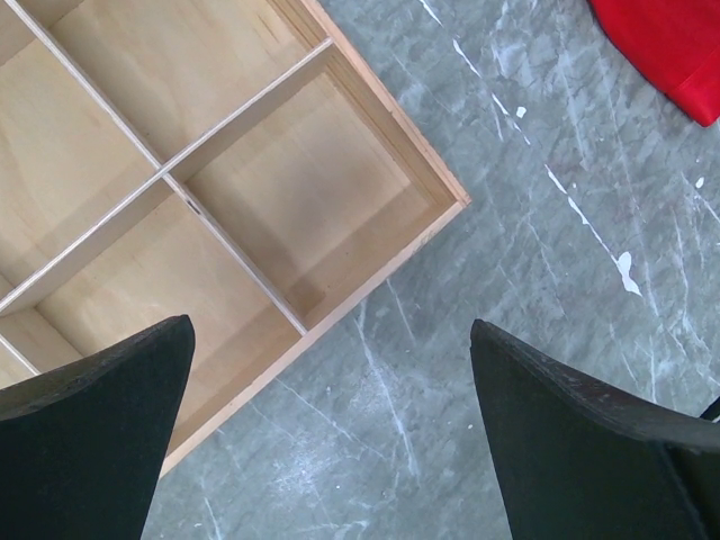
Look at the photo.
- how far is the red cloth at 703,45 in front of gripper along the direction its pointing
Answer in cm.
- 22.7cm
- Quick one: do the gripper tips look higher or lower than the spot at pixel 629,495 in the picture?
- higher
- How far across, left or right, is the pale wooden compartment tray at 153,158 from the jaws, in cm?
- 9.1cm to the left
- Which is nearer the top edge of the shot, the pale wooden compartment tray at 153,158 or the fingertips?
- the pale wooden compartment tray at 153,158
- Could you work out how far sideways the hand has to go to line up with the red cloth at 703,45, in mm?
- 229mm to the right
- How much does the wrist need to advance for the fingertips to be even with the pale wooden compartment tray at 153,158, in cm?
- 11.1cm
